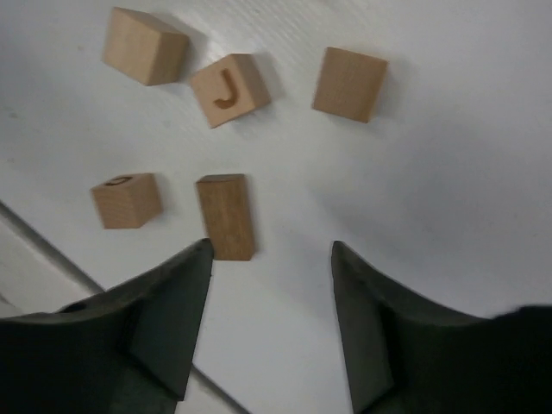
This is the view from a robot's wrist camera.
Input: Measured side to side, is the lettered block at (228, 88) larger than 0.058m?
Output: no
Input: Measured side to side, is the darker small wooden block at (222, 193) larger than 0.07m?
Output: no
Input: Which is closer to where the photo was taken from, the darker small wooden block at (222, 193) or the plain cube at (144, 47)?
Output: the plain cube
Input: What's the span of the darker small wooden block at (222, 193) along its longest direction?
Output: around 0.060m
